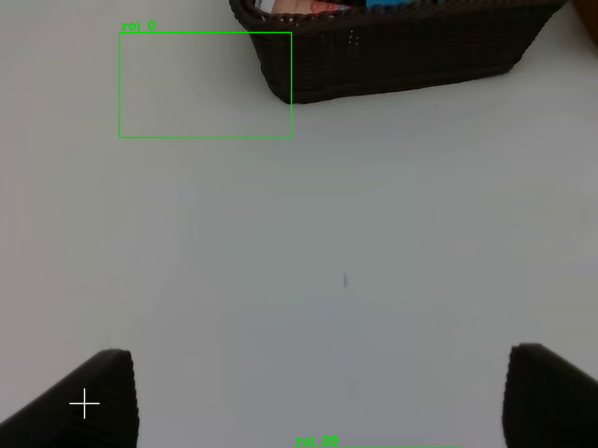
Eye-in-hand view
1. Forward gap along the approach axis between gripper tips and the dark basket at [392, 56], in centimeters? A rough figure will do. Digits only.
28
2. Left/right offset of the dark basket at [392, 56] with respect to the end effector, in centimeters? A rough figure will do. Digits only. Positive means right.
6
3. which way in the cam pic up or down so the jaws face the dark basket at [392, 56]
up
